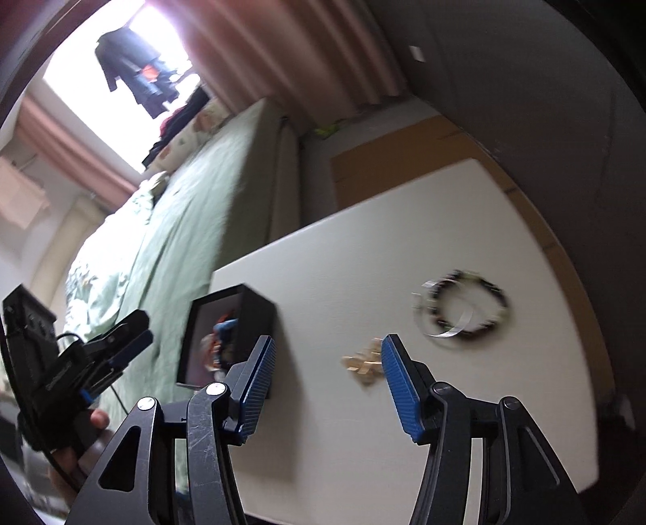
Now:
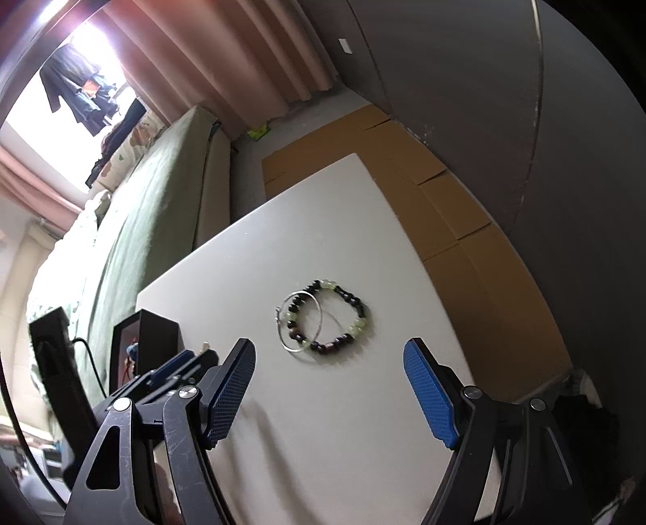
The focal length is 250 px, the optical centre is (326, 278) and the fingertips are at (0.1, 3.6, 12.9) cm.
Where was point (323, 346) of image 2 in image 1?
[470, 333]
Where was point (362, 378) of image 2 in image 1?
[502, 364]
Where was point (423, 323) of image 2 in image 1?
[552, 317]
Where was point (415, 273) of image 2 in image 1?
[544, 273]
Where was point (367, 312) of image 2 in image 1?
[509, 303]
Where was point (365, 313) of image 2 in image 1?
[507, 303]
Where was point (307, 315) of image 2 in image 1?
[448, 302]
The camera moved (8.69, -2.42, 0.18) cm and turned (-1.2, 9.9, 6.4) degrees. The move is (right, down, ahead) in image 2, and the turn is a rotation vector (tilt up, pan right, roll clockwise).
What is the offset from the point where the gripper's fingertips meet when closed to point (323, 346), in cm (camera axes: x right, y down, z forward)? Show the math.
Same point in image 1: (470, 333)
Lens distortion: too large to triangulate
Depth by eye: about 18.4 cm
Right of the camera: about -0.2 cm
Down from the camera: about 5.2 cm
Offset = (right, down, depth) - fingertips = (-0.2, 5.2, 18.4) - (0.1, 3.6, 12.9) = (-0.3, 1.6, 5.5) cm
If I closed now, would that point be between the fingertips? no
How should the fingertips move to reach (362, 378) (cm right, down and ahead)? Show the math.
Same point in image 1: (502, 364)
Lens distortion: too large to triangulate
Depth by eye: about 16.7 cm
Right of the camera: about 2.6 cm
Down from the camera: about 7.2 cm
Offset = (right, down, depth) - fingertips = (2.6, 7.2, 16.7) - (0.1, 3.6, 12.9) = (2.5, 3.6, 3.8) cm
If I closed now, would that point be between the fingertips? no
